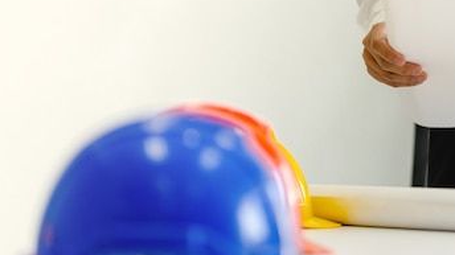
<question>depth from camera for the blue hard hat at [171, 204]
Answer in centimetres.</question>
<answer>156.8 centimetres</answer>
